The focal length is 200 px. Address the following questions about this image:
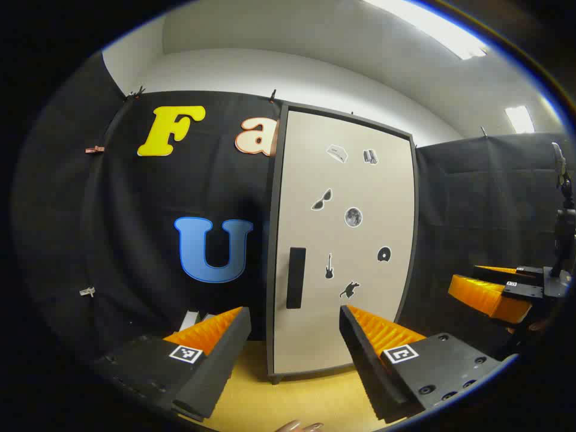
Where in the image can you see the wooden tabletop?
(296, 401)

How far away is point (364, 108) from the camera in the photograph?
1212 millimetres

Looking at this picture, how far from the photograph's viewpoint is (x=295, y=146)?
1.281ft

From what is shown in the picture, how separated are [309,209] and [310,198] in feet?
0.088

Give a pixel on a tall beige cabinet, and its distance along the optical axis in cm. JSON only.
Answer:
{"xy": [344, 240], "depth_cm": 39.5}

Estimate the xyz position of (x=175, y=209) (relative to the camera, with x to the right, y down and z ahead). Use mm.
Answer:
(-465, -32, 696)

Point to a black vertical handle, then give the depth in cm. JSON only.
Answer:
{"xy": [296, 277], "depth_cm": 34.9}

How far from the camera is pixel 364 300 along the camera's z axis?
1.307ft

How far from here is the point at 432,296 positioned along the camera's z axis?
861mm

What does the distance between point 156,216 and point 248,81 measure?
1.069 meters

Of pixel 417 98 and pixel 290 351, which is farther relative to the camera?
pixel 417 98

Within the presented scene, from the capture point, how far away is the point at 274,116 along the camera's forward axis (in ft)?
2.842

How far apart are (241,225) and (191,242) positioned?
0.231 metres

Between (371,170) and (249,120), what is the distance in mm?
696

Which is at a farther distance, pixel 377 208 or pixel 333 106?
pixel 333 106

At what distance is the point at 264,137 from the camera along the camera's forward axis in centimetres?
84.0

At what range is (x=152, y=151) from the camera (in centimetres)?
64.8

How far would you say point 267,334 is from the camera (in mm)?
374

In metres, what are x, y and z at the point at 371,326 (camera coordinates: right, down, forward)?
(0.055, 0.083, 0.099)

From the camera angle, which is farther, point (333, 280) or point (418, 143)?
point (418, 143)
